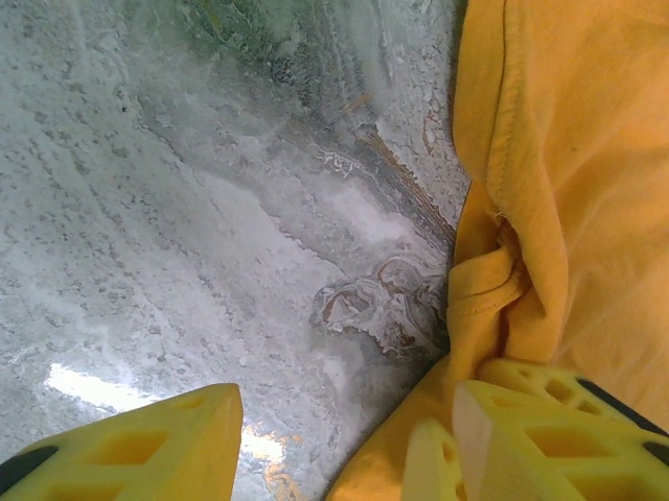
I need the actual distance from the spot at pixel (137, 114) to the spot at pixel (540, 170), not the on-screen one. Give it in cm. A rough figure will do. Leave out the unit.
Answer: 13
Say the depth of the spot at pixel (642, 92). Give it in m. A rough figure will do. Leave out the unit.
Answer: 0.18
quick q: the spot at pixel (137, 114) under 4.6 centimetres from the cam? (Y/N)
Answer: N
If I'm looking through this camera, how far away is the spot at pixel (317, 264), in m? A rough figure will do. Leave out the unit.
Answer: 0.15
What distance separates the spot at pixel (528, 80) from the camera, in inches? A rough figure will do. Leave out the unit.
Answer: 6
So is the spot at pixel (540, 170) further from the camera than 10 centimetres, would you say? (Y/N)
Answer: Y
